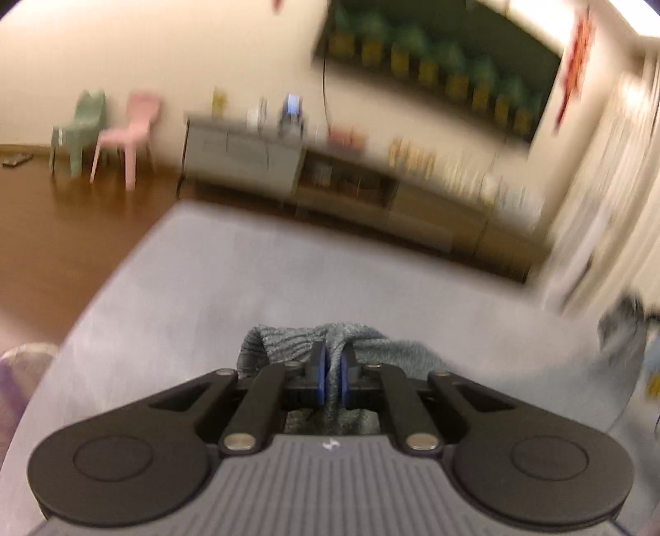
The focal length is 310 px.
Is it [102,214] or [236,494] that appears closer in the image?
[236,494]

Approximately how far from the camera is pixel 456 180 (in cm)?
172.2

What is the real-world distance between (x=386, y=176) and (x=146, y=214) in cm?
121.4

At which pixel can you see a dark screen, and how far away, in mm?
(437, 69), 1339 mm

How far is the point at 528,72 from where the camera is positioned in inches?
50.33

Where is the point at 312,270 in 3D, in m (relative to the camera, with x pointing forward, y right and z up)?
(0.421, -0.027, 0.018)

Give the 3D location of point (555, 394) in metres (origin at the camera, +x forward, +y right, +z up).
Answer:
(0.332, 0.306, -0.153)

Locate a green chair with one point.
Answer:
(83, 130)

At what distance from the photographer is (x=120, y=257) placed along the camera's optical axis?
99.5cm

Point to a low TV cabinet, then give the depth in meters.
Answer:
[342,181], 1.614 meters

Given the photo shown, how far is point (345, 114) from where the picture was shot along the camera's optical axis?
1.584 meters

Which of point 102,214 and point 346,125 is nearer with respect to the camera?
point 102,214

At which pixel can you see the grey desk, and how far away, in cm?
(215, 288), 33.0 cm

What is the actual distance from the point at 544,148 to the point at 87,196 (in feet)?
9.211

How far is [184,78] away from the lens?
4.548 ft

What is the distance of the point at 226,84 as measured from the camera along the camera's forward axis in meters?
1.441

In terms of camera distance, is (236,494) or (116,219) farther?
(116,219)

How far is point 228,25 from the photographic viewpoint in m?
1.225

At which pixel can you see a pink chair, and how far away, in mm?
(132, 136), 1307 mm

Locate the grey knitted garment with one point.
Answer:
[305,336]

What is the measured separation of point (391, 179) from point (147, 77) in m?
1.605

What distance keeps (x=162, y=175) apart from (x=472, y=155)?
193.7cm

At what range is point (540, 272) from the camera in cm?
182.5
